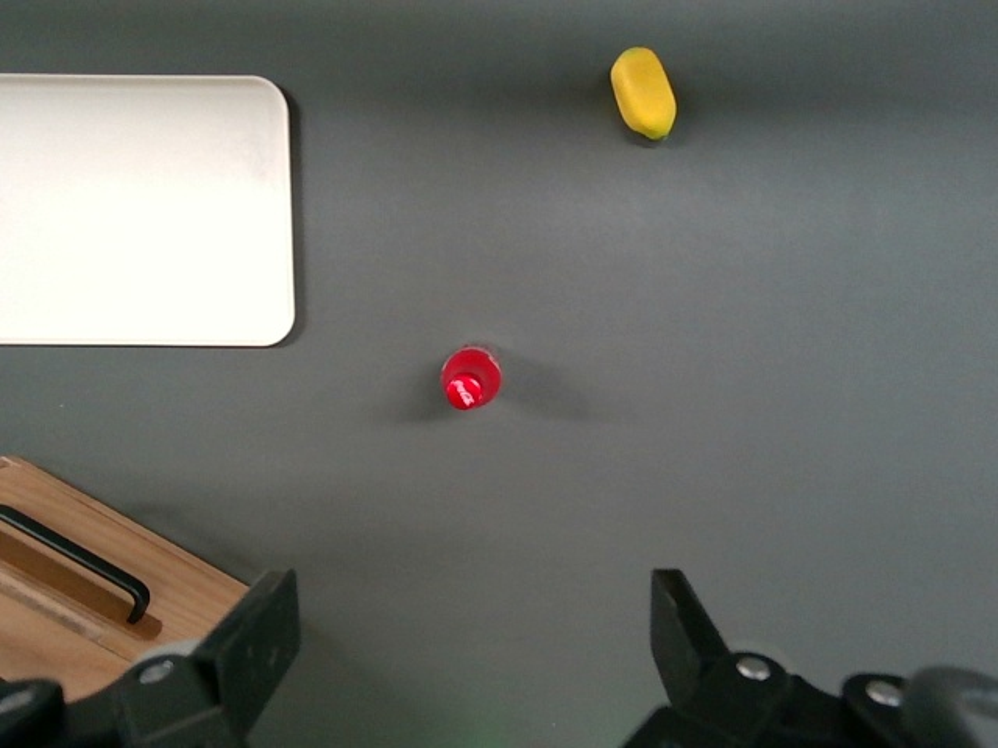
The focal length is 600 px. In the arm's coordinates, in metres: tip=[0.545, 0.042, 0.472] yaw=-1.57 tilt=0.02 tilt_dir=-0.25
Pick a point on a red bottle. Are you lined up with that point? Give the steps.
Red bottle: pixel (470, 379)
Going straight down, the gripper lands at: (494, 393)
Offset right in the image ≈ -0.018 m
Offset up in the image ≈ 0.018 m
Image right, in the arm's axes = (cos(yaw), sin(yaw)) = (cos(-1.57), sin(-1.57)) = (0.001, -1.000)
Image up, in the arm's axes = (-sin(yaw), cos(yaw)) = (1.000, 0.001)
Move = offset right * image right + offset up * image up = -0.018 * (0.001, -1.000) + 0.018 * (1.000, 0.001) = (0.018, 0.018) m
Goal = tip + move = (0.545, 0.042) + (0.018, 0.018) = (0.563, 0.060) m
Distance to move = sqrt(0.018^2 + 0.018^2) = 0.025 m
Lined up (within 0.02 m)? 0.025 >= 0.02, so no
